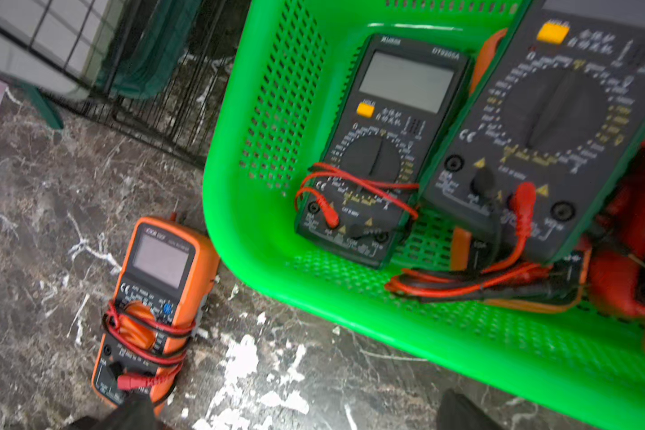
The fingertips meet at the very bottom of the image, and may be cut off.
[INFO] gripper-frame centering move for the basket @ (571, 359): Right by 14.5 cm; down by 3.5 cm.
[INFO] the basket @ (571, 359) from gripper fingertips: 15.9 cm.
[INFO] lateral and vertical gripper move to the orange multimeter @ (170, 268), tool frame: Left by 11.4 cm; down by 5.5 cm.
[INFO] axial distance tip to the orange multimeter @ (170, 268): 17.0 cm.
